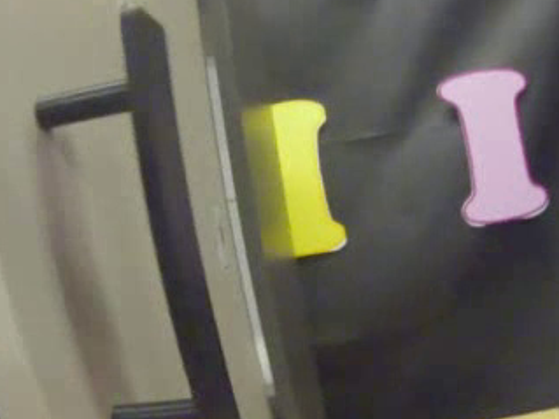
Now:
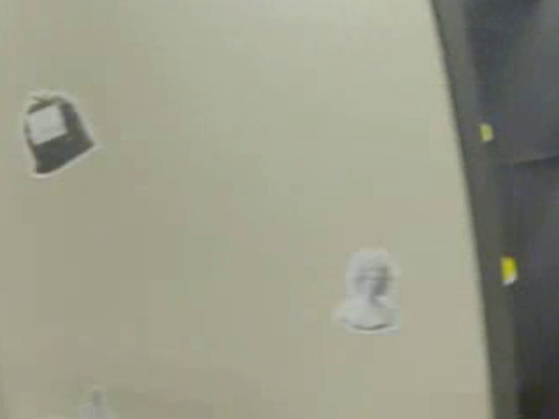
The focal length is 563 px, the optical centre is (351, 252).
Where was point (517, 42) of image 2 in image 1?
[354, 34]
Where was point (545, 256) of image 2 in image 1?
[372, 224]
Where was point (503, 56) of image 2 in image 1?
[340, 49]
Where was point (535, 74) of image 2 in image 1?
[368, 64]
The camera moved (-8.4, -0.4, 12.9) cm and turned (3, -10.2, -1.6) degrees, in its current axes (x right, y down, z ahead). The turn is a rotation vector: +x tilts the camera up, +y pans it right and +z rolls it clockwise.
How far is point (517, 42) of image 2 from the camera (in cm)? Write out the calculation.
In image 1: (354, 34)
Lens distortion: too large to triangulate
Depth: about 84.1 cm
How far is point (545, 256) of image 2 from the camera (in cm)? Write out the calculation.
In image 1: (372, 224)
Lens distortion: too large to triangulate
Depth: about 81.1 cm
